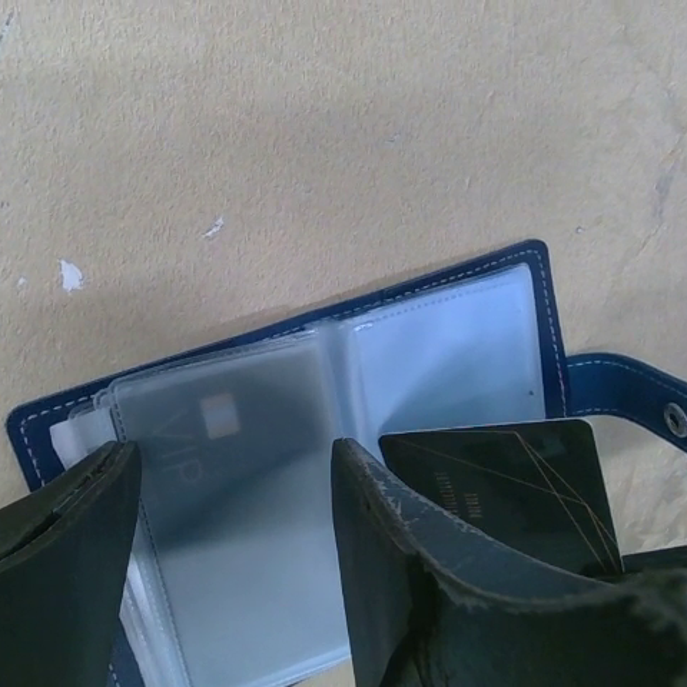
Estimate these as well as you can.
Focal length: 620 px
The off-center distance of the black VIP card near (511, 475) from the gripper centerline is 6.9 cm to the right.
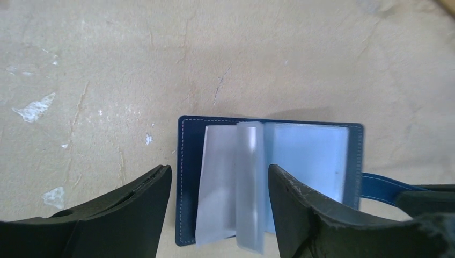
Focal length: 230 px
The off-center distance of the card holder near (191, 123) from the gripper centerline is 2.3 cm to the left.
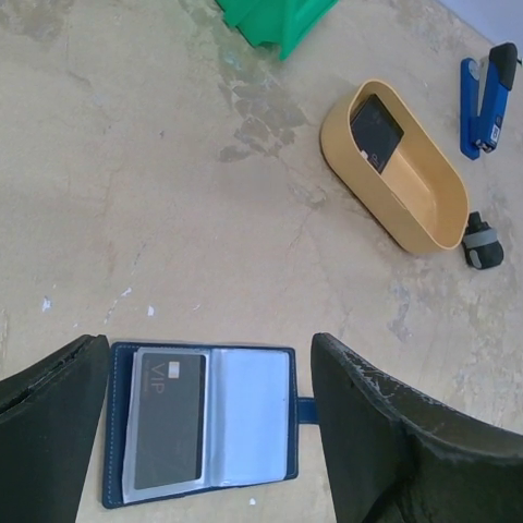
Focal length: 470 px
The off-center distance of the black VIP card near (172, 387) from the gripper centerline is 3.3 cm to the left.
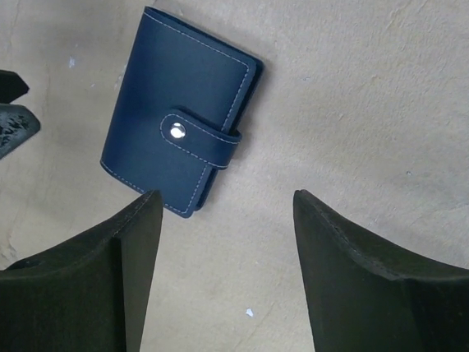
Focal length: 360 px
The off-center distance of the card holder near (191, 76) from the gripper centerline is 2.0 cm to the left.
